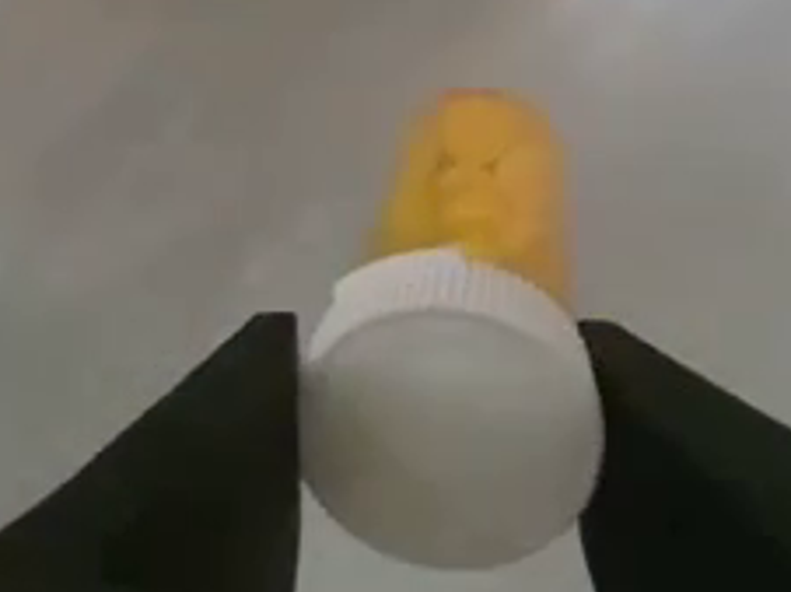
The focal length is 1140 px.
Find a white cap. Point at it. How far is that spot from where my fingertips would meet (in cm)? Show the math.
Where the fingertips would meet: pixel (440, 367), depth ~ 11.0 cm
White cap: pixel (453, 425), depth ~ 9.1 cm
Ahead = object depth - fingertip depth = 9.1 - 11.0 = -1.9 cm
Right of the fingertips ~ -0.1 cm
Down from the fingertips ~ 0.1 cm
Straight-line distance = sqrt(ahead**2 + right**2 + down**2) = sqrt((-1.9)**2 + (-0.1)**2 + 0.1**2) = 1.9 cm
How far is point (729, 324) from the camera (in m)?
0.200
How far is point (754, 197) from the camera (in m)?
0.194
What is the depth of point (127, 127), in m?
0.194
